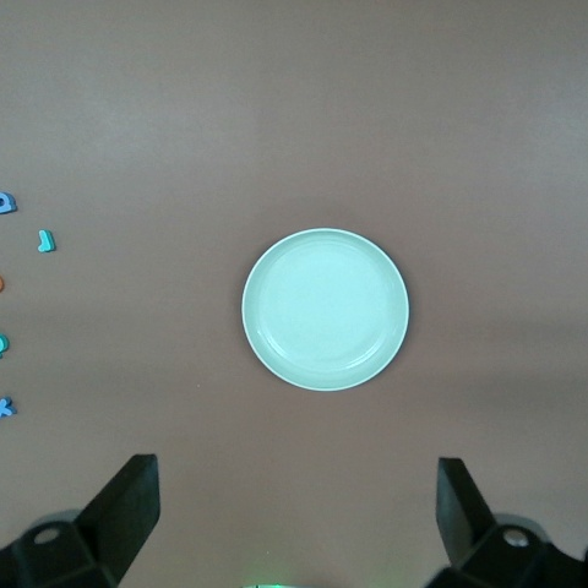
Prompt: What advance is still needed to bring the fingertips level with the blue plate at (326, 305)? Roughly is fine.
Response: Approx. 42 centimetres.

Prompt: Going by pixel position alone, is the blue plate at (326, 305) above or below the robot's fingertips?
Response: Above.

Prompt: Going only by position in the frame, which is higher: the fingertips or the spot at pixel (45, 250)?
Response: The spot at pixel (45, 250).

